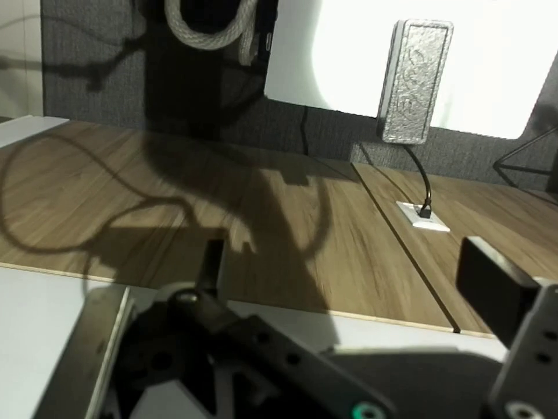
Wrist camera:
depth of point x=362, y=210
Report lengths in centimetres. 102.3
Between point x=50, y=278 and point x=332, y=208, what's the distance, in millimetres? 622
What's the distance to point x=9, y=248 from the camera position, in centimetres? 62.0
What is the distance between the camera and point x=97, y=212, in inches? 30.7
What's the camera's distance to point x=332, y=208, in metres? 1.008
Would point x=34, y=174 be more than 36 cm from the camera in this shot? yes
